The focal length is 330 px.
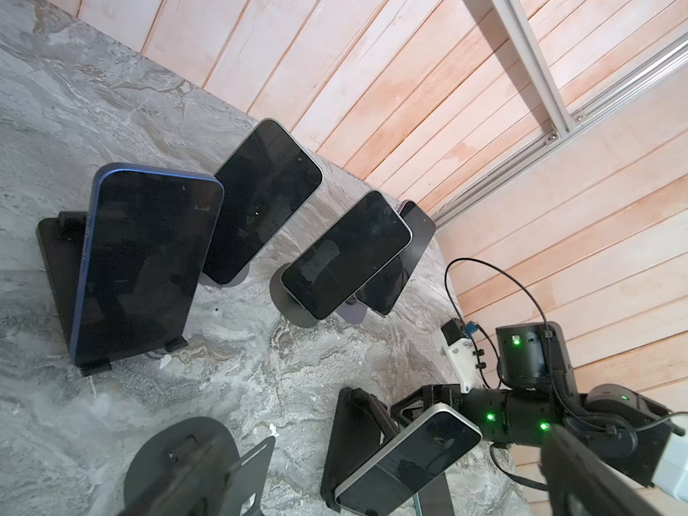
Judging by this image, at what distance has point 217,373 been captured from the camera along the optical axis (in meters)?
0.329

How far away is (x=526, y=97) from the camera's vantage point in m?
0.639

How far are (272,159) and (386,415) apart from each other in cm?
28.2

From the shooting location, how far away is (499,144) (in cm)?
74.1

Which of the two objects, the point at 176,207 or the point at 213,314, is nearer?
the point at 176,207

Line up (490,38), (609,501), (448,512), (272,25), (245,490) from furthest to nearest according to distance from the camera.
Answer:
(490,38) > (272,25) > (448,512) > (245,490) > (609,501)

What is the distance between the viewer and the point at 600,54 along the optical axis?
0.577 m

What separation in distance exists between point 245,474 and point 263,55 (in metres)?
0.502

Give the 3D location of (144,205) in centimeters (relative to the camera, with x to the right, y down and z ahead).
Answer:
(-11.7, -2.9, 21.1)

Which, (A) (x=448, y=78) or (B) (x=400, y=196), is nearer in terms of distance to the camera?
(A) (x=448, y=78)

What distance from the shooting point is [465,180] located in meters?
0.822

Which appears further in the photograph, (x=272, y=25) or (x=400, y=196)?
(x=400, y=196)

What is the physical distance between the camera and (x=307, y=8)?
0.466m

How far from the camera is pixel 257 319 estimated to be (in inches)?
15.14

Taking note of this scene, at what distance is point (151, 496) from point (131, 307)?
7.95 inches

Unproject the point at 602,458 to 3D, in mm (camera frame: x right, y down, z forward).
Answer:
(241, 175, 274)

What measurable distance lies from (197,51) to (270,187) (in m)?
0.304

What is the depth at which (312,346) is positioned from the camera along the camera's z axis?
0.416 metres

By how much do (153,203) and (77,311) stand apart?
0.269ft

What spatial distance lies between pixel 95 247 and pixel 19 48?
28.8 centimetres

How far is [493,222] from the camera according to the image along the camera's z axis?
807 millimetres

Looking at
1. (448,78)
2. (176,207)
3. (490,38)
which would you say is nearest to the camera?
(176,207)

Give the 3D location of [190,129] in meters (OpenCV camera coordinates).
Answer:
(-0.193, -0.154, 0.451)
